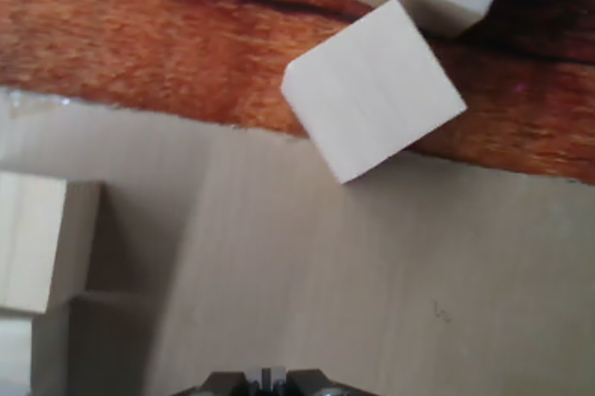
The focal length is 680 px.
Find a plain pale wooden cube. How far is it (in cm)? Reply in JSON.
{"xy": [369, 92], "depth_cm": 30.8}
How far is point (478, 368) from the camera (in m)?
0.370
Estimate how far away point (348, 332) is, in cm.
36.8
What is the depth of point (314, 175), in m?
0.366
